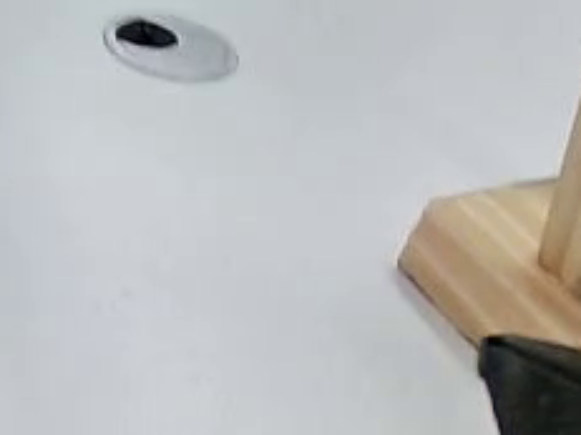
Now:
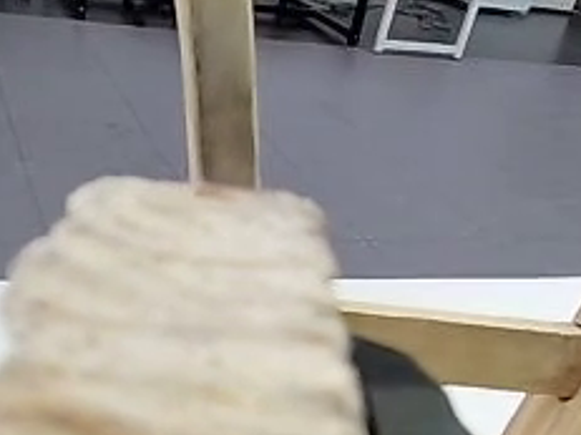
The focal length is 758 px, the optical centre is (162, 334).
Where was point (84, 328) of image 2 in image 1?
moved
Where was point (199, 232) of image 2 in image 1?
moved
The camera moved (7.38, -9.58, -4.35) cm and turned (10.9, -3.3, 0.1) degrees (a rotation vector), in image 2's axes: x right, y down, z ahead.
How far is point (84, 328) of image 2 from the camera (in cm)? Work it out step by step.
Same point in image 1: it moved, so can't triangulate
Estimated depth ~ 6.6 cm
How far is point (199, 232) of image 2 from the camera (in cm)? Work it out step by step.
Same point in image 1: it moved, so can't triangulate
Estimated depth ~ 7.7 cm
